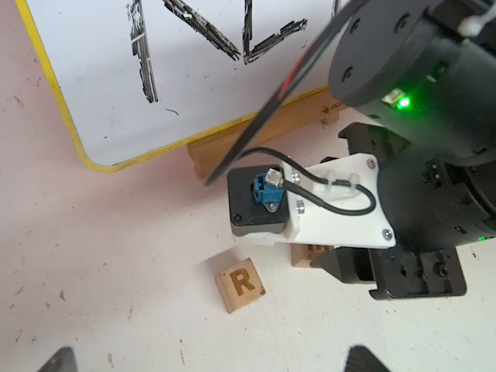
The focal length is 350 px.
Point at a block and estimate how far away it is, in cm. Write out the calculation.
Location: (239, 282)
Edge pixels: (221, 294), (258, 276)
Apparent size = sqrt((258 - 221)^2 + (294 - 276)^2) = 41 px
Actual size: about 3.3 cm
Depth = focal length * actual size / apparent size = 350 * 3.3 / 41 = 28.2 cm
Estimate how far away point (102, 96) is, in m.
0.257
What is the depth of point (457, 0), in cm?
11.5
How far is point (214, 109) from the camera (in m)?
0.309
